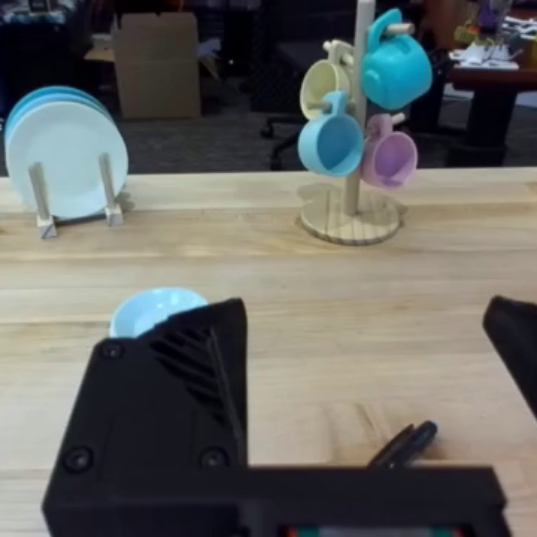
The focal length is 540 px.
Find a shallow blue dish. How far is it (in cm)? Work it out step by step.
Location: (155, 303)
Endpoints: (110, 327), (189, 291)
Apparent size = sqrt((189 - 110)^2 + (327 - 291)^2) = 87 px
True size ≈ 7.0 cm
Depth = focal length * true size / apparent size = 540 * 7.0 / 87 = 43.4 cm
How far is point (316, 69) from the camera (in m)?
0.518
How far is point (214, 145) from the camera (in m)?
2.919
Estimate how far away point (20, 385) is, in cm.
39.1
